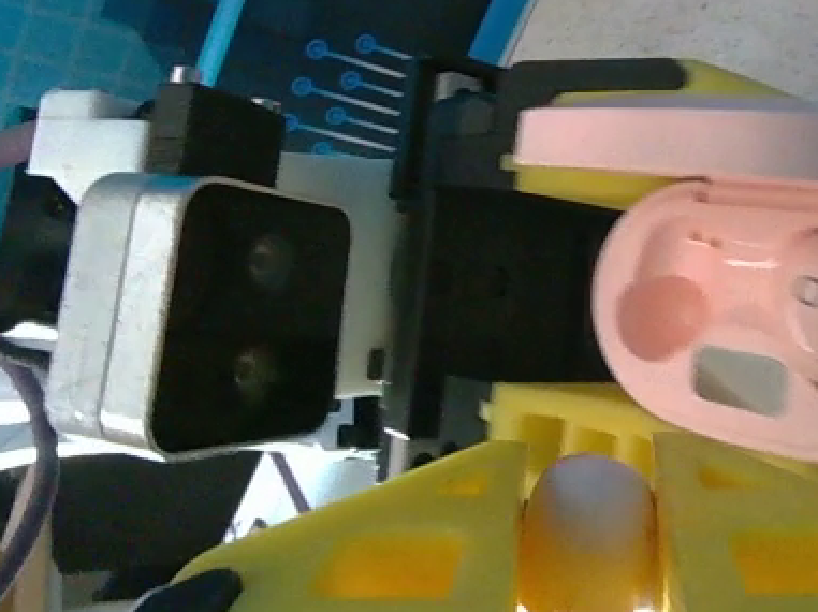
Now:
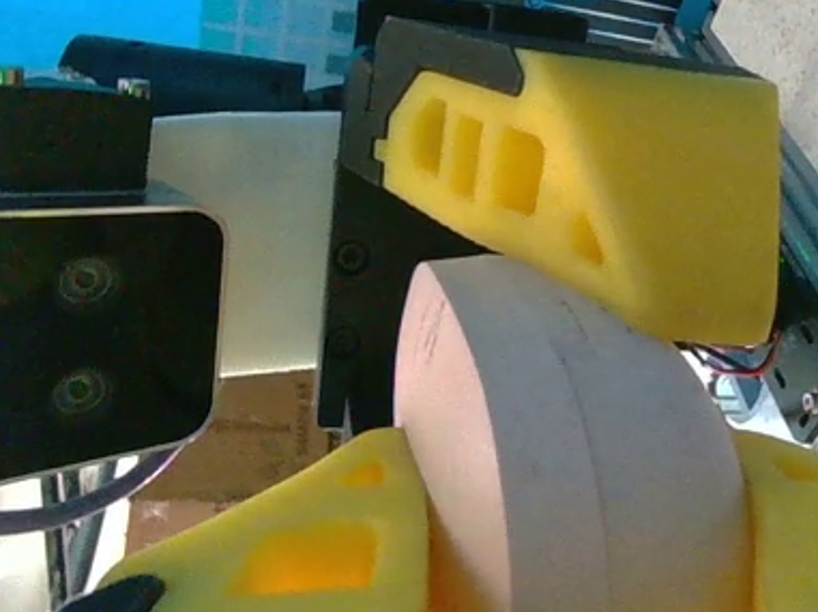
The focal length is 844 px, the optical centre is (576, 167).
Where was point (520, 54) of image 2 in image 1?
moved
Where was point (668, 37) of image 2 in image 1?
hidden
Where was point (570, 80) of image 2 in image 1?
moved
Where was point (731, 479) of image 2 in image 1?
moved
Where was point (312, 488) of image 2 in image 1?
on the gripper
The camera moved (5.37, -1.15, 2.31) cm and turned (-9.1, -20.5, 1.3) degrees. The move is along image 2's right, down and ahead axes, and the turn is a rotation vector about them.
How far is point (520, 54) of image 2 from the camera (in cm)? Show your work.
In image 1: it moved, so can't triangulate
Depth ≈ 10.1 cm
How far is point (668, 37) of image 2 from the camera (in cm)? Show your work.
In image 1: hidden, so can't triangulate
Depth ≈ 78.5 cm
